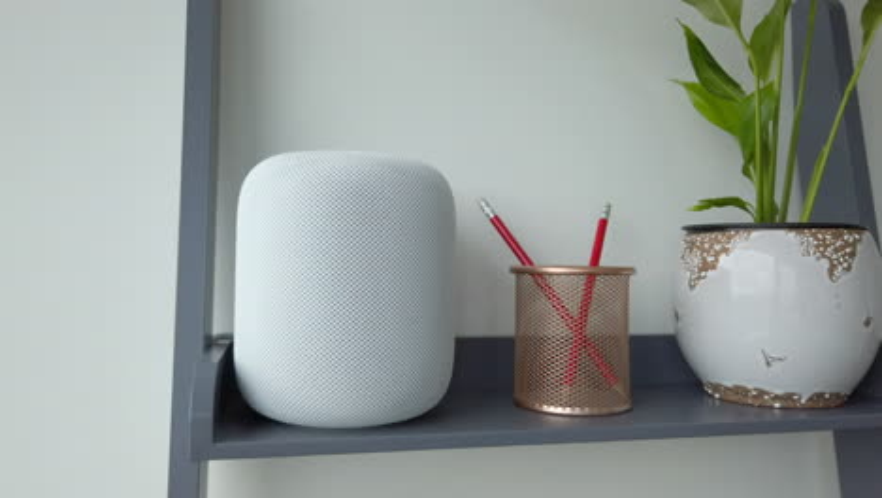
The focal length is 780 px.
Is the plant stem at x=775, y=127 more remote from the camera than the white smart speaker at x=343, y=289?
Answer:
Yes.
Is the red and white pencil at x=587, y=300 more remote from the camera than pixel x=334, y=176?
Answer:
Yes.
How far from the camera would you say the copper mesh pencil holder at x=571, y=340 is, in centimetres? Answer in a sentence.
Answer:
The camera is separated from the copper mesh pencil holder at x=571, y=340 by 52.5 centimetres.
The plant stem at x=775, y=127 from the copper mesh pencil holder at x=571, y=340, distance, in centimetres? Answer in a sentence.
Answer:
Measured in 3D, the distance from the plant stem at x=775, y=127 to the copper mesh pencil holder at x=571, y=340 is 22.3 centimetres.
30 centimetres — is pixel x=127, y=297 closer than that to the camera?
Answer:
No.
